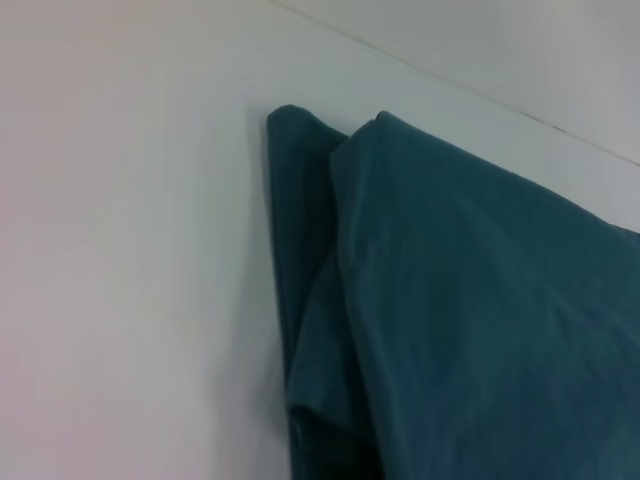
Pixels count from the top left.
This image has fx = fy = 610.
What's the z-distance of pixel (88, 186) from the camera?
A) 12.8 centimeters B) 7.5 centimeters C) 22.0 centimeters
C) 22.0 centimeters
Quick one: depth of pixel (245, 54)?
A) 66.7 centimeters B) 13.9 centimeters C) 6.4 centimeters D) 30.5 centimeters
D) 30.5 centimeters
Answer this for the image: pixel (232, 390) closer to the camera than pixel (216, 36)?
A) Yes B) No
A) Yes
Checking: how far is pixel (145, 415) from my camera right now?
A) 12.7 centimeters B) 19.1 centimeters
B) 19.1 centimeters
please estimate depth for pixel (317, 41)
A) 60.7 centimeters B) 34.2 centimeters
B) 34.2 centimeters
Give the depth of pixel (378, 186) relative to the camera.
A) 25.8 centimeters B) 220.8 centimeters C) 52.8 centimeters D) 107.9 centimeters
A) 25.8 centimeters
